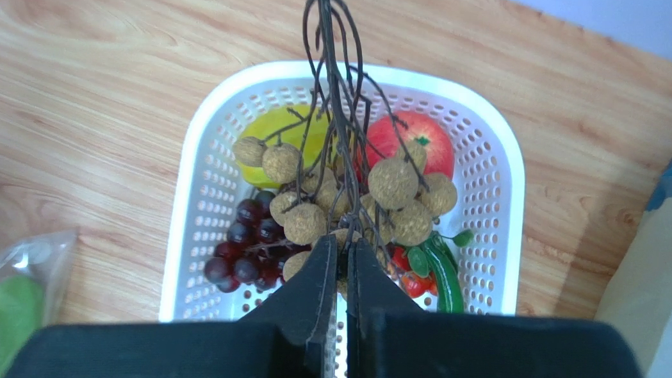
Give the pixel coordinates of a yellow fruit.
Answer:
(266, 126)

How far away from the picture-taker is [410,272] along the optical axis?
0.343 metres

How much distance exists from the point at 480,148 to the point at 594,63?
16.6cm

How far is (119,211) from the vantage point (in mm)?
378

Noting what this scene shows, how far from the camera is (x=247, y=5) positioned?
0.386 m

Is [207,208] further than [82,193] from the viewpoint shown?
No

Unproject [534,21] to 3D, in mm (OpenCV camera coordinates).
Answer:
(185, -156, 383)

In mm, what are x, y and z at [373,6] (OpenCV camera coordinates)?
(35, -168, 384)

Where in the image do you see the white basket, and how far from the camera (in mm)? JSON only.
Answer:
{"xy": [195, 162], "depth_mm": 291}

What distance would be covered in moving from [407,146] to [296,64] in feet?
0.319

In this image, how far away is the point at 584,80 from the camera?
1.246ft

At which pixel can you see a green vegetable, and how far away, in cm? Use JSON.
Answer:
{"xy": [444, 269], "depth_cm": 32.0}

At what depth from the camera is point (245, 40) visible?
38.4 centimetres

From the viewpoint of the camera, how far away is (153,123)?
381mm

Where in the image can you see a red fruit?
(409,134)

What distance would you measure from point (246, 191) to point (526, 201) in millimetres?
252

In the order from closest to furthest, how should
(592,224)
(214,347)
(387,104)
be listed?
1. (214,347)
2. (387,104)
3. (592,224)

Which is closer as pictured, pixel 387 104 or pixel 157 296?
pixel 387 104

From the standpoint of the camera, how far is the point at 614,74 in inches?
14.95

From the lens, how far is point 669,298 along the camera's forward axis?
0.263m

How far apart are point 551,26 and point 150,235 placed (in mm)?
417
